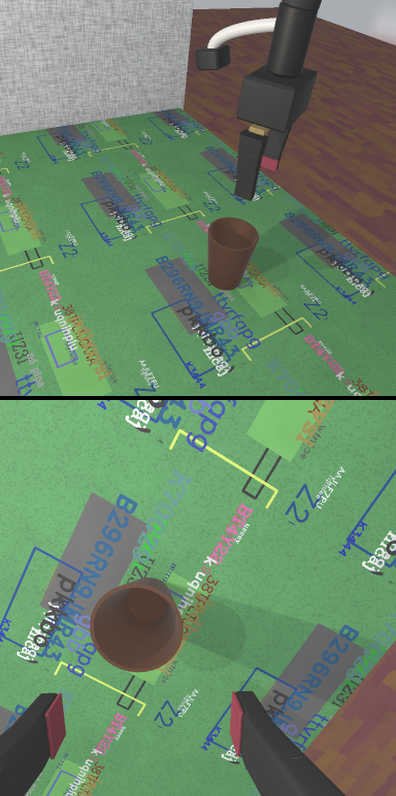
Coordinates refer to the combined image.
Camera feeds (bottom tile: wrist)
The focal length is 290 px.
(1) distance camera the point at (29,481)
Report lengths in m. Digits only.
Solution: 0.265
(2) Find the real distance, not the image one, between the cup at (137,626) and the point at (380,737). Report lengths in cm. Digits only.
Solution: 134.7
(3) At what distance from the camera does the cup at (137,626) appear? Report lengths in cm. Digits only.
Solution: 28.7
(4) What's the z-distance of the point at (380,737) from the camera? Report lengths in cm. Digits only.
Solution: 123.0
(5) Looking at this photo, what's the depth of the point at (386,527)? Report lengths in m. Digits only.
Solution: 0.299
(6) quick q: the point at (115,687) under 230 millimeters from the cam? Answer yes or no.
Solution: no
